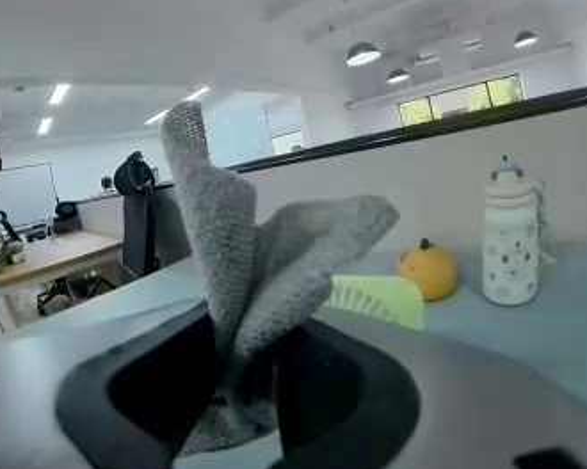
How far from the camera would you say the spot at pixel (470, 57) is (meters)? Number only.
4.297
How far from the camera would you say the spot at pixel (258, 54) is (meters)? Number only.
3.462
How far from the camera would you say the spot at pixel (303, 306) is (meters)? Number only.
0.074
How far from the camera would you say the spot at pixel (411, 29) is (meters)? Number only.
4.359
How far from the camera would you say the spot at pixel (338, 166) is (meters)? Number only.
0.595
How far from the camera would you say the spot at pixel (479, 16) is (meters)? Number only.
3.675
